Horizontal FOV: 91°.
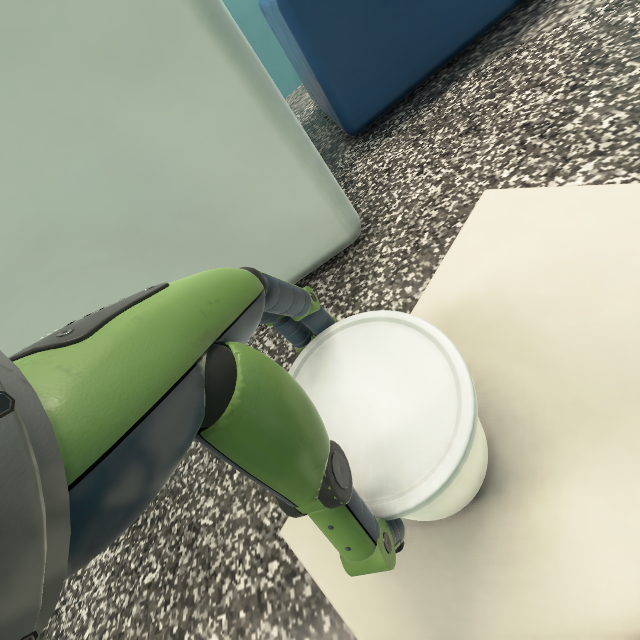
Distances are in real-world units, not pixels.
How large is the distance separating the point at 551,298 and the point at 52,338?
0.283m

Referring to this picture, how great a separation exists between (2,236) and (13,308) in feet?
0.316

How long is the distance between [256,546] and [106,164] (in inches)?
14.27

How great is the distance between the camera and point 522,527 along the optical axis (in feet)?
0.585

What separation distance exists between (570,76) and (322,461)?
19.52 inches

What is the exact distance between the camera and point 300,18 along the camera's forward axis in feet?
1.459

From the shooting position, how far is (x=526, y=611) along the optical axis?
0.529 ft

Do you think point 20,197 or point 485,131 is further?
point 485,131

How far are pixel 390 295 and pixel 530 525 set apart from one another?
0.216 metres

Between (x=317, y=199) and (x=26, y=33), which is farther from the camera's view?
(x=317, y=199)

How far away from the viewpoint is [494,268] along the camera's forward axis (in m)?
0.273

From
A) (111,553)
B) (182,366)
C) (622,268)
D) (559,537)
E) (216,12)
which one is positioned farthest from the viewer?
(111,553)

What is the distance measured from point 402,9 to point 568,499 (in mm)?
622

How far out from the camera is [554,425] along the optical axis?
7.65 inches

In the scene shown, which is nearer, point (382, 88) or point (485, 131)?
point (485, 131)

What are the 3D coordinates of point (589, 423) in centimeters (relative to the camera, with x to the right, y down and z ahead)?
(15.8, 6.1, 18.6)

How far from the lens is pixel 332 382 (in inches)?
6.82

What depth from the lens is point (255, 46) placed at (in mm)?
2741

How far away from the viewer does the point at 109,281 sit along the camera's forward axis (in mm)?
364

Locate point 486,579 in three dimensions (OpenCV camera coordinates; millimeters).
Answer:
(93, 144, 176)

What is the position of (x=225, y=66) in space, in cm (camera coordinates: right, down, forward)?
(-7.7, -20.6, 25.7)

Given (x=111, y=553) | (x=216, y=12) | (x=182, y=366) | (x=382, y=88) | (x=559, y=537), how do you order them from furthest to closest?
(x=382, y=88) → (x=111, y=553) → (x=216, y=12) → (x=559, y=537) → (x=182, y=366)

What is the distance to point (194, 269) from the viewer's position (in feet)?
1.235
